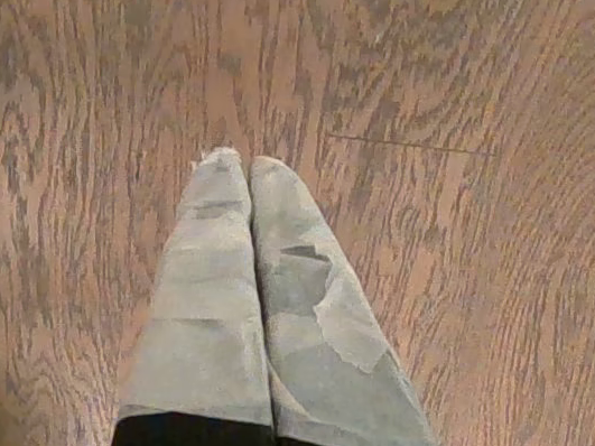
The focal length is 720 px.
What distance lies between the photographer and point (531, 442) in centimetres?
61.7

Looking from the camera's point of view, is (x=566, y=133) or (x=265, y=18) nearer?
(x=265, y=18)

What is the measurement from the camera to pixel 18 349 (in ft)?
1.698

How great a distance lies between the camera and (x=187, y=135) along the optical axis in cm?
51.4

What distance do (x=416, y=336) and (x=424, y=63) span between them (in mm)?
206

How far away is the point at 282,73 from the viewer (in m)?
0.519

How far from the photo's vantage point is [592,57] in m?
0.563

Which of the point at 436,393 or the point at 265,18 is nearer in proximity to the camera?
the point at 265,18

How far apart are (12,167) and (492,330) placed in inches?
15.15

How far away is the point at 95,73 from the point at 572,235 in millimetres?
378

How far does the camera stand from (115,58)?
19.50 inches

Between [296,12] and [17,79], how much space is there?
203mm

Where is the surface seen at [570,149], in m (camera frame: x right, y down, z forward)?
(0.199, -0.055, 0.574)

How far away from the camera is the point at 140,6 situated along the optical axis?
1.615 ft

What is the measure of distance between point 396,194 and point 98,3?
256 mm

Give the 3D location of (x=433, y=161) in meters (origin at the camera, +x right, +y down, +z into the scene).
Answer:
(0.096, -0.045, 0.553)

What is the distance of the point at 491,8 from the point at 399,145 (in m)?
0.115

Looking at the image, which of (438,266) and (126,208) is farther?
(438,266)

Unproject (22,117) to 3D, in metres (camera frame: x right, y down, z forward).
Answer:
(-0.196, -0.075, 0.490)

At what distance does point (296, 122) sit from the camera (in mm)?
528

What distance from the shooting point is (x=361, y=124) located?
0.537m
